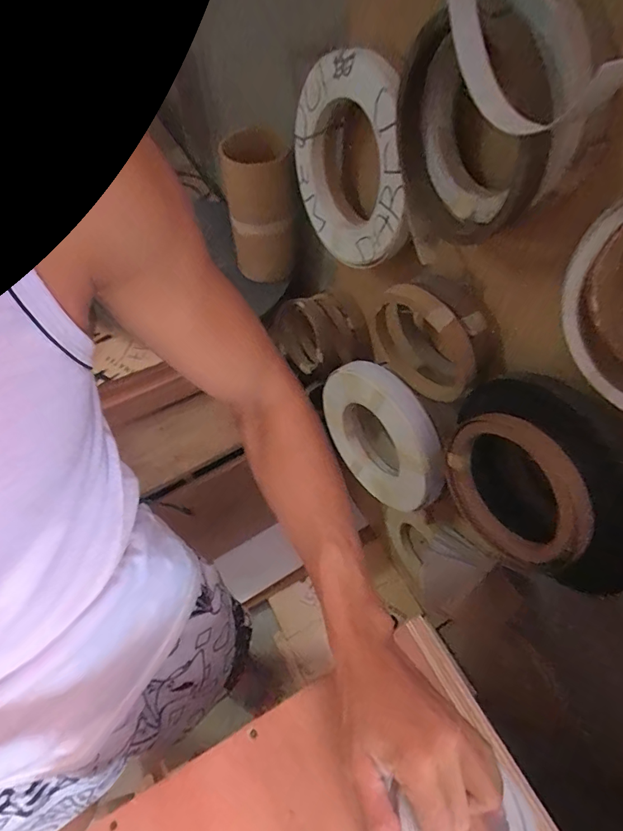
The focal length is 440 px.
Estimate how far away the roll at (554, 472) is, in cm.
49.8
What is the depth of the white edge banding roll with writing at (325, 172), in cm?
61.4
